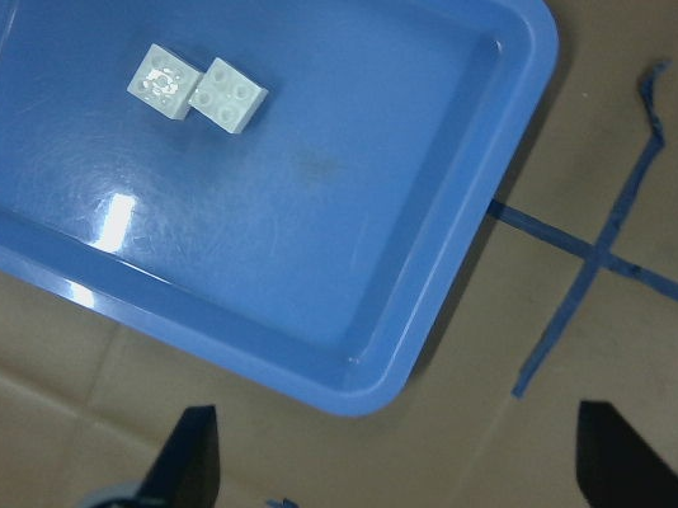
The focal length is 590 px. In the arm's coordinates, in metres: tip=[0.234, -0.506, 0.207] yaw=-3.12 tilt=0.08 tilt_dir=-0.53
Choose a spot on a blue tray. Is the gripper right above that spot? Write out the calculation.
Blue tray: at (290, 250)
Where the gripper would land: (392, 272)
Gap right in the image ~ -0.064 m
Gap up in the image ~ 0.014 m
Image right, in the arm's axes = (cos(yaw), sin(yaw)) = (cos(-3.12), sin(-3.12)) = (-1.000, -0.022)
Image up, in the arm's axes = (-sin(yaw), cos(yaw)) = (0.022, -1.000)
Move = gap right * image right + gap up * image up = -0.064 * (-1.000, -0.022) + 0.014 * (0.022, -1.000) = (0.064, -0.013) m
Goal = tip + move = (0.234, -0.506) + (0.064, -0.013) = (0.298, -0.519) m
Distance to move = sqrt(0.064**2 + (-0.013)**2) = 0.065 m
Lined up (within 0.02 m)? 0.065 >= 0.02, so no
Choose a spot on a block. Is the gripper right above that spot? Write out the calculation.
Block: at (165, 81)
Where the gripper would land: (392, 272)
Gap right in the image ~ -0.129 m
Gap up in the image ~ 0.118 m
Image right, in the arm's axes = (cos(yaw), sin(yaw)) = (cos(-3.12), sin(-3.12)) = (-1.000, -0.022)
Image up, in the arm's axes = (-sin(yaw), cos(yaw)) = (0.022, -1.000)
Move = gap right * image right + gap up * image up = -0.129 * (-1.000, -0.022) + 0.118 * (0.022, -1.000) = (0.132, -0.115) m
Goal = tip + move = (0.234, -0.506) + (0.132, -0.115) = (0.366, -0.621) m
Distance to move = sqrt(0.132**2 + (-0.115)**2) = 0.175 m
Lined up (within 0.02 m)? 0.175 >= 0.02, so no
